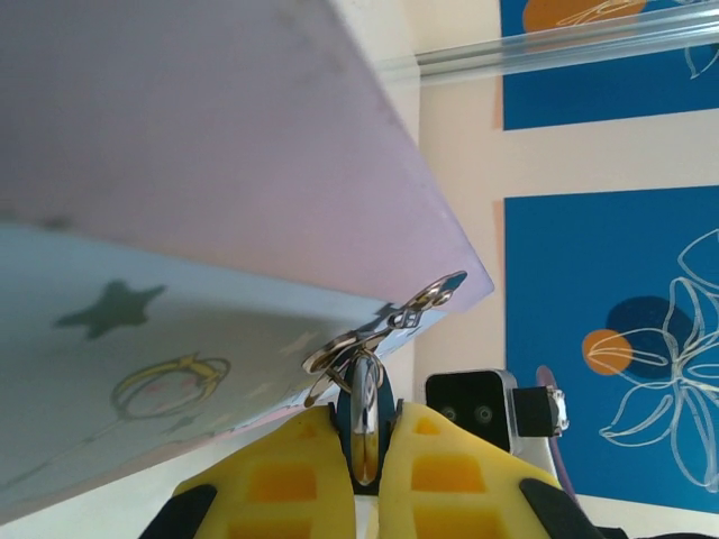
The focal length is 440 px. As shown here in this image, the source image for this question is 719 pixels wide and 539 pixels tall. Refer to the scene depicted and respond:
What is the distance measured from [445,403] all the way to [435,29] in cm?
62.7

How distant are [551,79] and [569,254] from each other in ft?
0.932

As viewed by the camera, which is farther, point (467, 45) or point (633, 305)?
point (467, 45)

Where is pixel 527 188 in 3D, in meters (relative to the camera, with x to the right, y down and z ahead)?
(0.256, -0.121, 0.676)

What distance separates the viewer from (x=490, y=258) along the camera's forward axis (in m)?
0.673

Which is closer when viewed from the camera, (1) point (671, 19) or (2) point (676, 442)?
(2) point (676, 442)

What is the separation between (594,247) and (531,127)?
0.695 feet

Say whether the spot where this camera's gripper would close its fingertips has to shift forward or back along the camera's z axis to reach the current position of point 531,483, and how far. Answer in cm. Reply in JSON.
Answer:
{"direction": "back", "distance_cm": 3.2}

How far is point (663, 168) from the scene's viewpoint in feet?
2.035

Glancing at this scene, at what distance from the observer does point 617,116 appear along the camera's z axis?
2.140ft

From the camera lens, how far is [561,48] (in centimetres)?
67.9

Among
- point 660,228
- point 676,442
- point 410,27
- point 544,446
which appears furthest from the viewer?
point 410,27

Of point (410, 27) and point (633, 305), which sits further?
point (410, 27)

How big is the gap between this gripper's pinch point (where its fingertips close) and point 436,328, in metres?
0.597

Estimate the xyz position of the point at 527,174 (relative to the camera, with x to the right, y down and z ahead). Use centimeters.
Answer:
(25.8, -14.3, 68.0)

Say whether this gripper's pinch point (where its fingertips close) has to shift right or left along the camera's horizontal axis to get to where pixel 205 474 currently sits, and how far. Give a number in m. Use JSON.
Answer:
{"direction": "left", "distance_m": 0.025}

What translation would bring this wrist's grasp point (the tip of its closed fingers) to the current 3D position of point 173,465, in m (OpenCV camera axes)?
(-0.082, 0.051, 0.095)

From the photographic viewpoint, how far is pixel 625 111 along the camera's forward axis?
650mm

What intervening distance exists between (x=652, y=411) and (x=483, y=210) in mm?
356

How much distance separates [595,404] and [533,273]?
19.7 cm

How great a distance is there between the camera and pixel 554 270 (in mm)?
642

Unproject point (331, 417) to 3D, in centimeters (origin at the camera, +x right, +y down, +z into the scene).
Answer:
(-0.6, 2.9, 8.6)

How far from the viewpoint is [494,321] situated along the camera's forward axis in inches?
25.74

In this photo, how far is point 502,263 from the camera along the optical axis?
666 millimetres

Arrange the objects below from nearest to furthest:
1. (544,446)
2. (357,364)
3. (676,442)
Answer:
(357,364) → (544,446) → (676,442)

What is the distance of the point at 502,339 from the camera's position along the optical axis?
25.43 inches

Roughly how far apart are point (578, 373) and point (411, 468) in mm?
625
